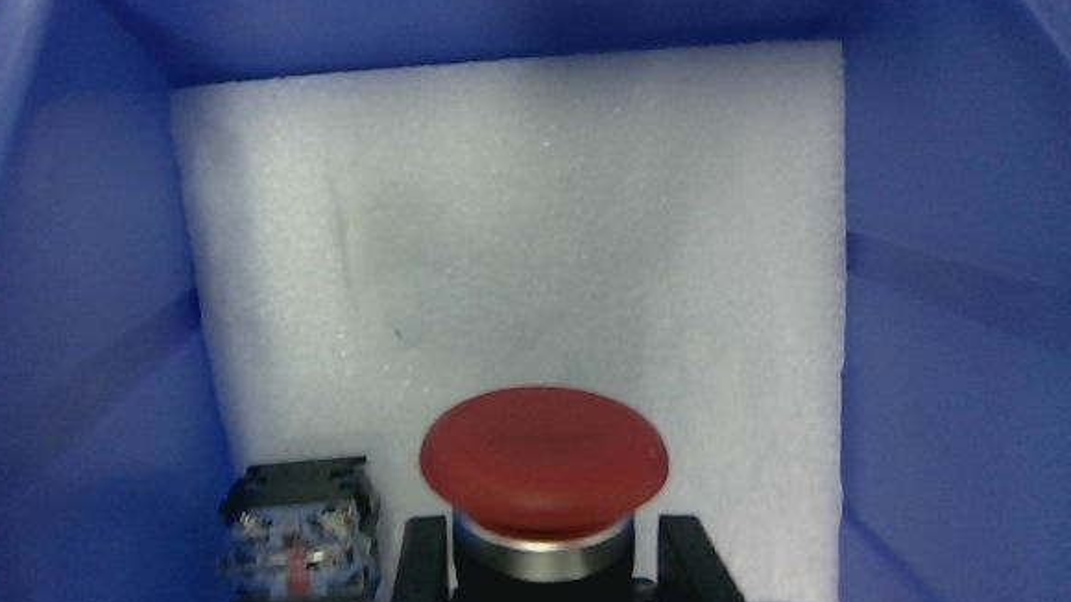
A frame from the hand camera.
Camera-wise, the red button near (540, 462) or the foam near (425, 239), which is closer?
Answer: red button
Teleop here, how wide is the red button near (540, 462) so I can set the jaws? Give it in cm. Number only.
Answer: 4.2
